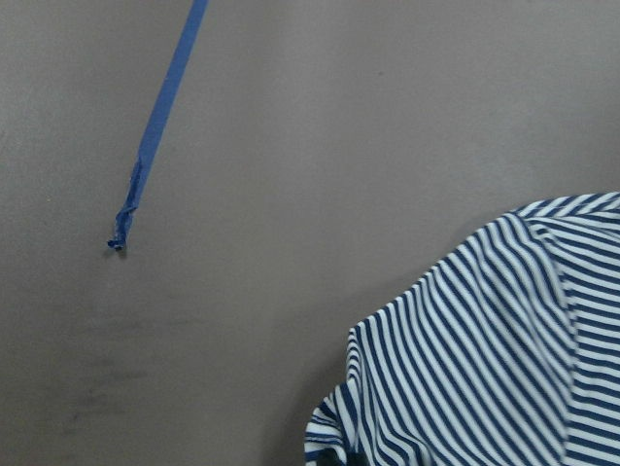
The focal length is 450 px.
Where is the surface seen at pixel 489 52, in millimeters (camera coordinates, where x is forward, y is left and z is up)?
(289, -115, 116)

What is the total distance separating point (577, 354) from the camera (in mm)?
205

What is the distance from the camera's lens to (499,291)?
21.2 centimetres

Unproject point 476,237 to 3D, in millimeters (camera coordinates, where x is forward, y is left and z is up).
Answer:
(229, -85, -2)

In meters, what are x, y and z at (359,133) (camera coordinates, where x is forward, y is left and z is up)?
(0.260, -0.028, 0.057)

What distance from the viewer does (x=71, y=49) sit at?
0.277 metres

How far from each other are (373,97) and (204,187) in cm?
11.4

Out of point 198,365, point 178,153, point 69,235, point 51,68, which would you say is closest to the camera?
point 198,365

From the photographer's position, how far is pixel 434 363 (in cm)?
20.0

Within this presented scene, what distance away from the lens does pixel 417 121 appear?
26.5 cm

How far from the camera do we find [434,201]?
244mm

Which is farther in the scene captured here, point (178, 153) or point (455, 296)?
point (178, 153)

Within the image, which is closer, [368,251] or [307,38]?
[368,251]

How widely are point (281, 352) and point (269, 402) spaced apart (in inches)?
0.87

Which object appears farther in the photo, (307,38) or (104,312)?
(307,38)

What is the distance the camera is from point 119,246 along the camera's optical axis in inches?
8.88

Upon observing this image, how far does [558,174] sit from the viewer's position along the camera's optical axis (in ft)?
0.833

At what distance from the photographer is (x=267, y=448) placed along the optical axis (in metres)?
0.192

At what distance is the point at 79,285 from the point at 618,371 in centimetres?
25.4

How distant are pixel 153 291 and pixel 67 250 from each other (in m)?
0.049

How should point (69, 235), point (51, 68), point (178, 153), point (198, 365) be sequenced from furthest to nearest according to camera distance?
point (51, 68), point (178, 153), point (69, 235), point (198, 365)

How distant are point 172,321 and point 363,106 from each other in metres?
0.161

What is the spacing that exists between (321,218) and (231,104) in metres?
0.089
